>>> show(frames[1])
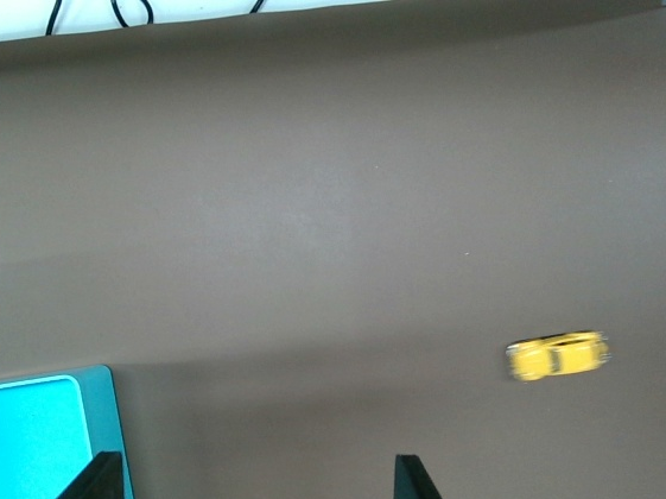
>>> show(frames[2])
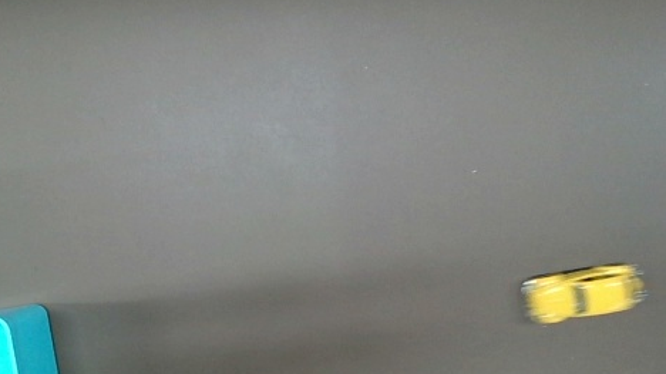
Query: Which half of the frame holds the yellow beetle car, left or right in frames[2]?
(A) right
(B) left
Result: A
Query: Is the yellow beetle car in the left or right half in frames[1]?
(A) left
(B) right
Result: B
